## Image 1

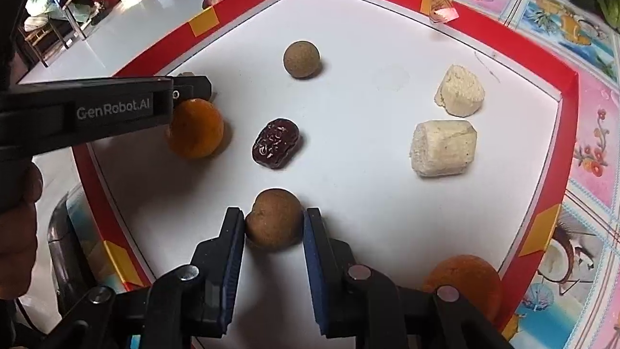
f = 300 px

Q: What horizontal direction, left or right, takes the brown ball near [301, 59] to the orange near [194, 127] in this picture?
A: left
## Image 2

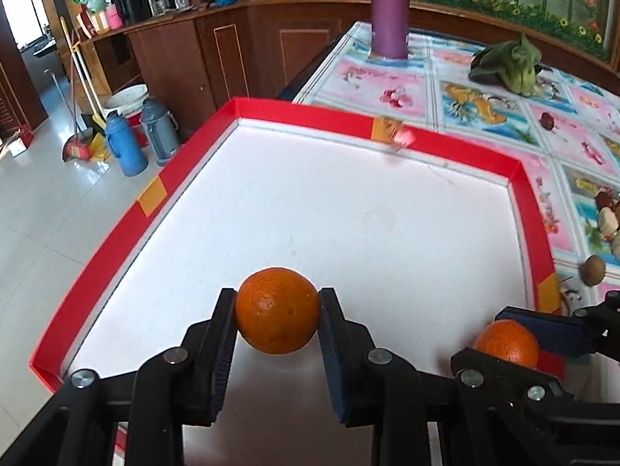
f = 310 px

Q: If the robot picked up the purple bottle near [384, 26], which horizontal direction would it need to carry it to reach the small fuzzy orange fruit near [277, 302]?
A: left
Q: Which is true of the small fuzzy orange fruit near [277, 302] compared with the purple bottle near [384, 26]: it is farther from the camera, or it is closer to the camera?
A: closer
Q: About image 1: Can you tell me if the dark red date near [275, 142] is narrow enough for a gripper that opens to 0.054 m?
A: yes
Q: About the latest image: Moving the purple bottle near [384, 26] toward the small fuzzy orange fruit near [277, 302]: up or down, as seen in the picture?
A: down
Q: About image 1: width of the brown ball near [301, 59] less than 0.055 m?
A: yes
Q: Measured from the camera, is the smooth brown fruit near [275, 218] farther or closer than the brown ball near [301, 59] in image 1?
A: closer
